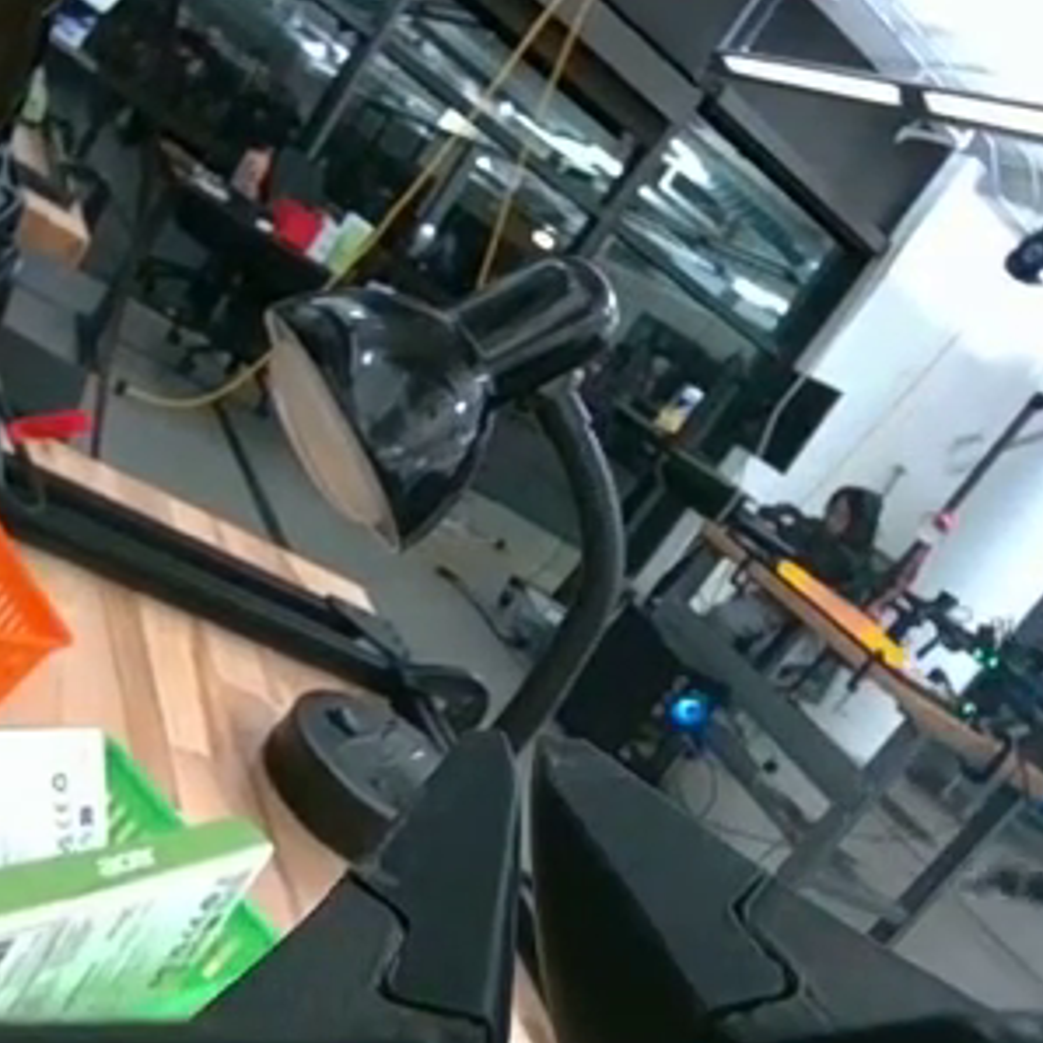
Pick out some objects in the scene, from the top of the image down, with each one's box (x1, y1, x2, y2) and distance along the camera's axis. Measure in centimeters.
black computer monitor: [266, 147, 326, 206]; 352.1 cm
black desk lamp: [262, 259, 623, 858]; 51.4 cm
black computer monitor: [742, 360, 840, 469]; 401.3 cm

